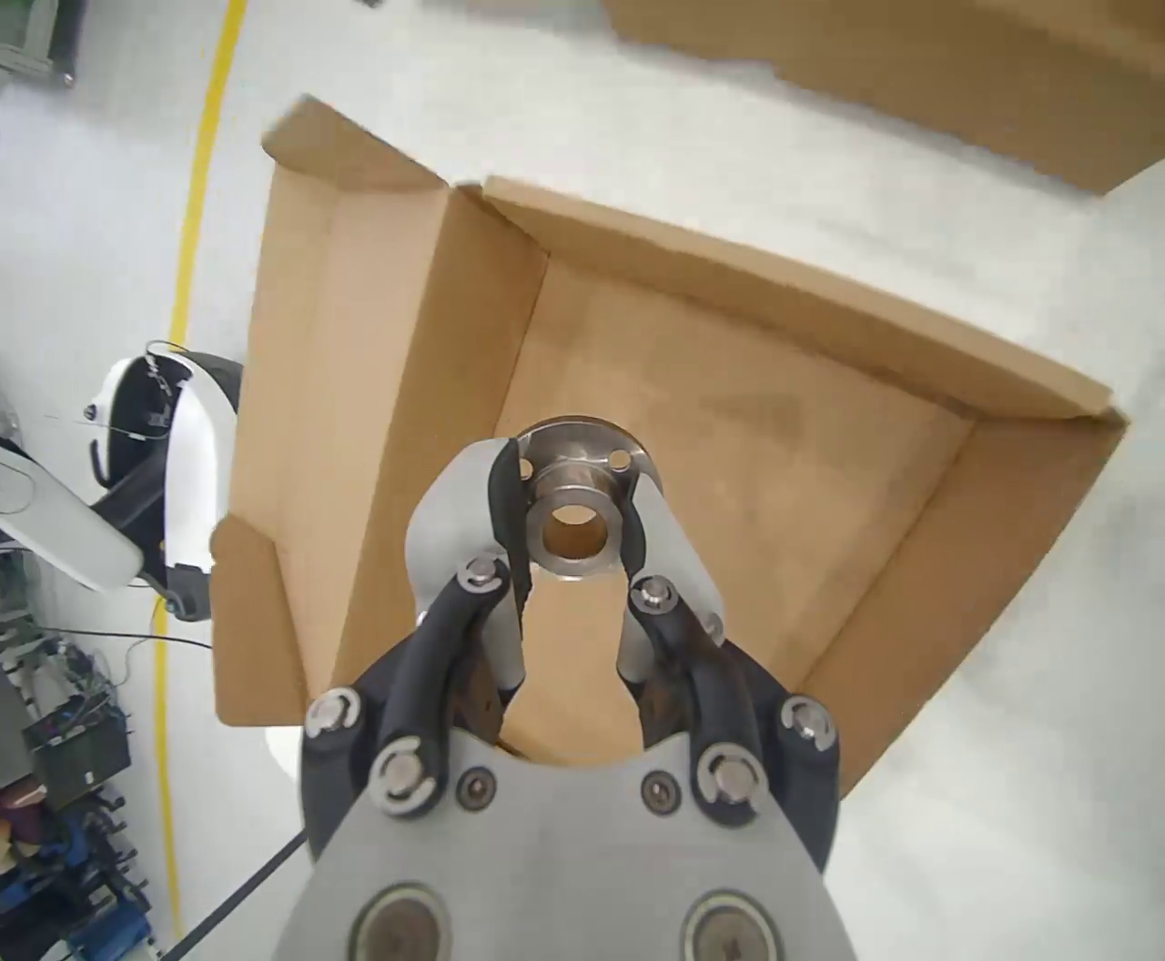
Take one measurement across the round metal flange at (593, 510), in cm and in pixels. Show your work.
Real size ≈ 4.4 cm
Endpoints: (585, 417), (599, 569)
Size in pixels = √((599 − 585)² + (569 − 417)²) = 153 px
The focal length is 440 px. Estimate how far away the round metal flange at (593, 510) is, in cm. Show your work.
Distance = focal length × real size ÷ size in pixels = 440 × 4.4 ÷ 153 = 12.7 cm
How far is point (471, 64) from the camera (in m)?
0.215
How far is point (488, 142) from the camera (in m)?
0.220
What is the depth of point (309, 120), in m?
0.170
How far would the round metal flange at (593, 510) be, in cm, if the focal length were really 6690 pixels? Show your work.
Distance = focal length × real size ÷ size in pixels = 6690 × 4.4 ÷ 153 = 192.4 cm
